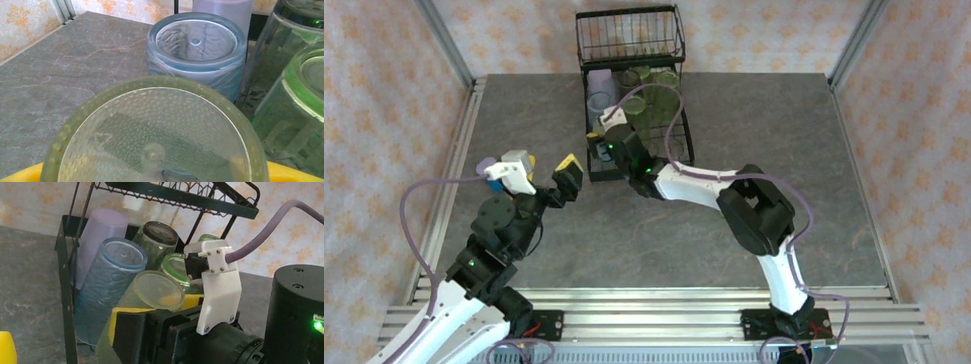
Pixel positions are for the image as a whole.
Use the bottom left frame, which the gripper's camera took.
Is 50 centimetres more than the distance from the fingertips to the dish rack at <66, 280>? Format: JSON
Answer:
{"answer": true}
